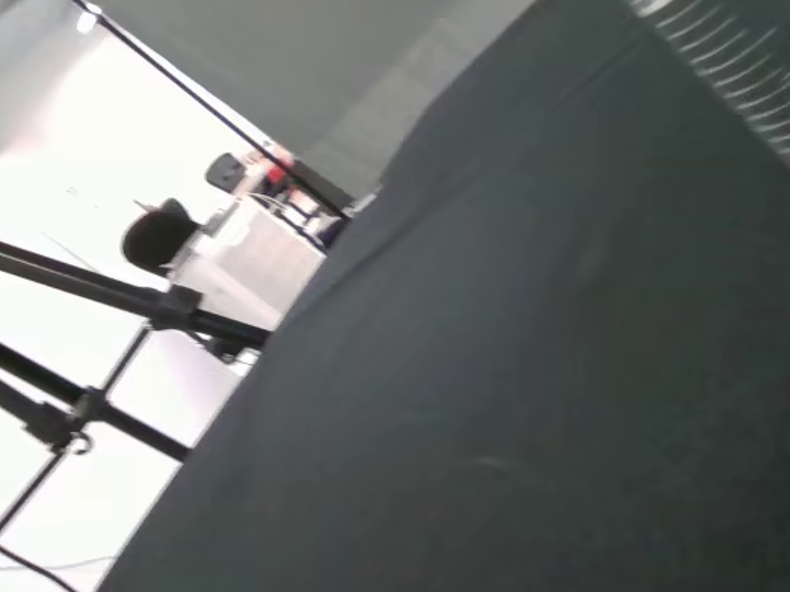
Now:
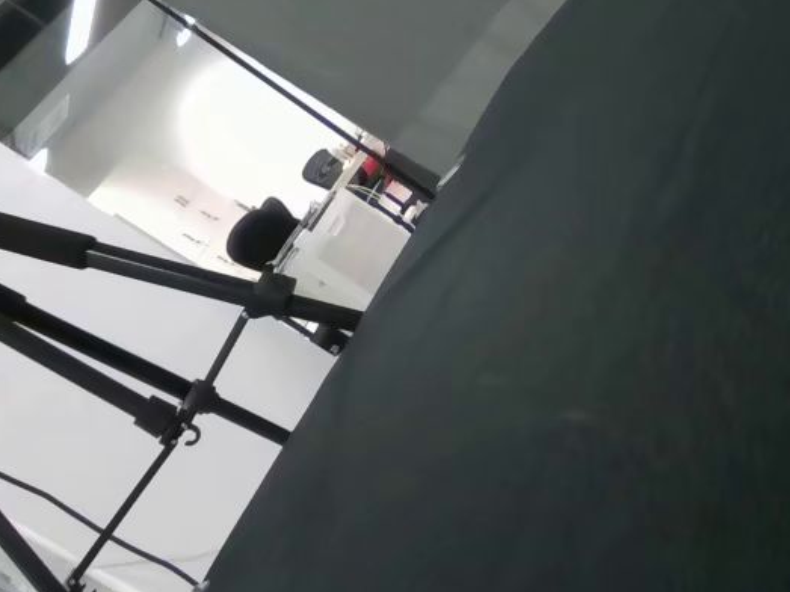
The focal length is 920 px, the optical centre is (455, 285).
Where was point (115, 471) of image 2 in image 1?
out of view
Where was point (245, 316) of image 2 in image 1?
[147, 327]
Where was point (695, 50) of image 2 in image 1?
[612, 126]
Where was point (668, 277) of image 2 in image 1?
[581, 341]
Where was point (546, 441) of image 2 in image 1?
[463, 483]
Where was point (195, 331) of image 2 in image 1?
[81, 331]
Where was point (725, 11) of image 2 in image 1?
[641, 94]
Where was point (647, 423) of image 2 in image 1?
[559, 476]
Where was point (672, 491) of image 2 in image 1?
[580, 540]
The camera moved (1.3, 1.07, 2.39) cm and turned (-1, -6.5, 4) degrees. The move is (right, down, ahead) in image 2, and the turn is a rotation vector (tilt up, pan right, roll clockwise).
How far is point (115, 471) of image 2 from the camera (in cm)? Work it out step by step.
In image 1: out of view, so can't triangulate
Estimated depth ≈ 202.6 cm
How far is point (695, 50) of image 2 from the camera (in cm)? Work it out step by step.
In image 1: (612, 126)
Lens distortion: small
Corrected for the turn = (612, 126) rotated by (1, 6.5, -4) degrees = (710, 90)
Disparity in y = 90 - 50 = 40 px
Pixels from centre = 90 - 285 = -195 px
Depth = (focal length * move down - pixels from centre * move ahead) / disparity = (920 * 1.07 - (-195) * 2.39) / 40 = (984.4 - (-466.05)) / 40 = 1450.45 / 40 = 36.3 cm
